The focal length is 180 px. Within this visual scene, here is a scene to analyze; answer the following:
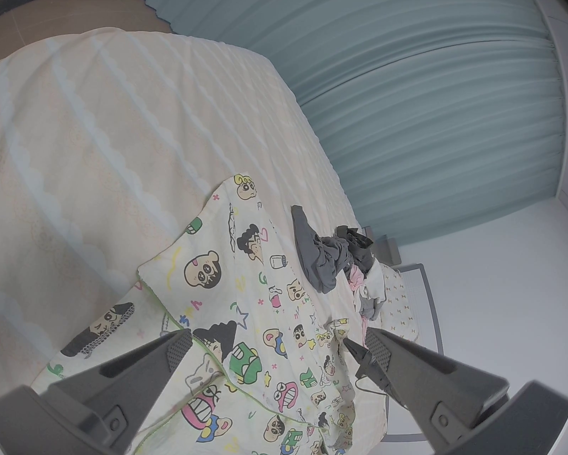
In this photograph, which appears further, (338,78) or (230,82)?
(338,78)

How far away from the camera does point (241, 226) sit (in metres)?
0.26

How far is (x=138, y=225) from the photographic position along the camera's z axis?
144 mm

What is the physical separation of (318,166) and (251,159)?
501 mm

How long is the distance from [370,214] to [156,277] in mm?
1786

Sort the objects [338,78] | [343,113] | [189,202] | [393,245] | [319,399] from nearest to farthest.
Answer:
[189,202]
[319,399]
[338,78]
[343,113]
[393,245]

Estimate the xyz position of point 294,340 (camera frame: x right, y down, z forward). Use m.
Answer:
(0.019, 0.189, 0.277)

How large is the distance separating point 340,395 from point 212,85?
0.73 m

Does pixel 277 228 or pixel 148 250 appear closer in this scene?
pixel 148 250

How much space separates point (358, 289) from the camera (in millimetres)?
688

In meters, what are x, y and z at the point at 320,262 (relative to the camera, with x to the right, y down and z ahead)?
(0.080, 0.076, 0.392)

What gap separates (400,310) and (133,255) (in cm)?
161.8

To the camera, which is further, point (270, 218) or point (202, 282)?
point (270, 218)

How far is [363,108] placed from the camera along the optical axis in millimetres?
1053

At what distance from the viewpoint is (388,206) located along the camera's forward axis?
155.1 cm

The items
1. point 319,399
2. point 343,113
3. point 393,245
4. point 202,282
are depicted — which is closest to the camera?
point 202,282

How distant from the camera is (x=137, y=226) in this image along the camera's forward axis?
0.465ft

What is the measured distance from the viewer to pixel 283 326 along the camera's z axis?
26.7 centimetres

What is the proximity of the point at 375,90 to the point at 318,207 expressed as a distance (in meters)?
1.01

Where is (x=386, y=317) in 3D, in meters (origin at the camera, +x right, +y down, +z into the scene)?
(0.726, 0.615, 1.106)

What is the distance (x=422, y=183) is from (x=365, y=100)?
2.724 ft

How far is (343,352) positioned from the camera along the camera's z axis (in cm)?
43.7

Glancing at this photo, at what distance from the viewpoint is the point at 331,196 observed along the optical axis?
2.634 ft
